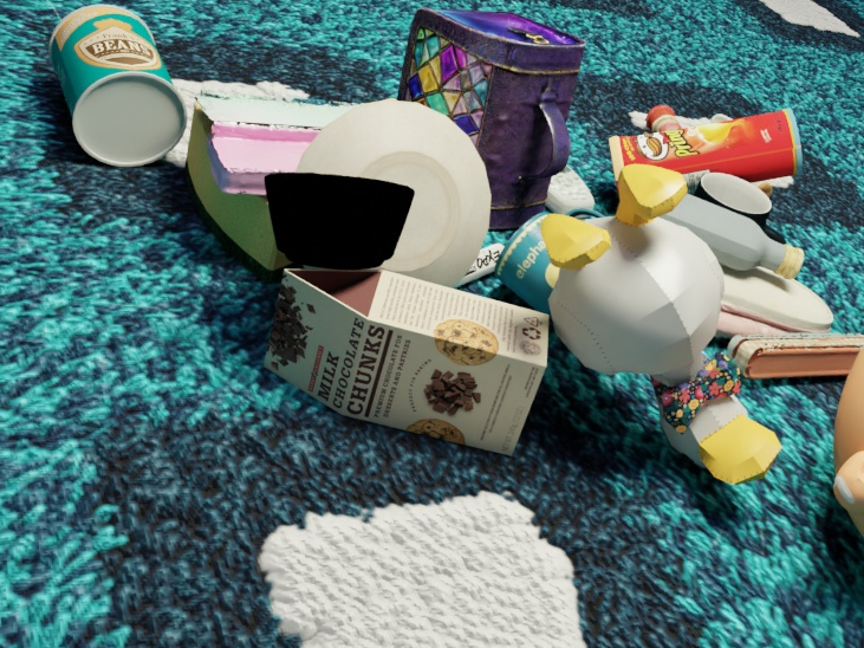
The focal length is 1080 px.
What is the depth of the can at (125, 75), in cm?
105.0
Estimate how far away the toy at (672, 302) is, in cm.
89.1
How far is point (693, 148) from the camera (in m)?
1.223
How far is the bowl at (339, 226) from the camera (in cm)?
85.3
